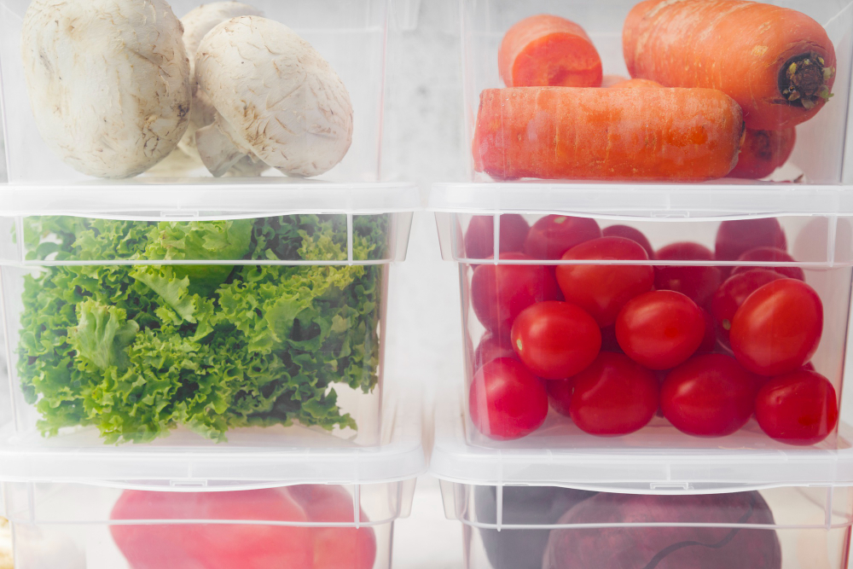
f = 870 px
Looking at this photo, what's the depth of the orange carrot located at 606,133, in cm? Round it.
around 30 cm
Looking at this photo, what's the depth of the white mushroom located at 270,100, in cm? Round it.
around 30 cm
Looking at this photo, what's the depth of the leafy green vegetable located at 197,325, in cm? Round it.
around 30 cm
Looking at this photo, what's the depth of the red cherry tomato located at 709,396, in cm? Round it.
around 30 cm
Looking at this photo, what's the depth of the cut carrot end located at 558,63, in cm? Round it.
around 31 cm
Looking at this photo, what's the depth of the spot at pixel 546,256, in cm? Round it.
around 30 cm
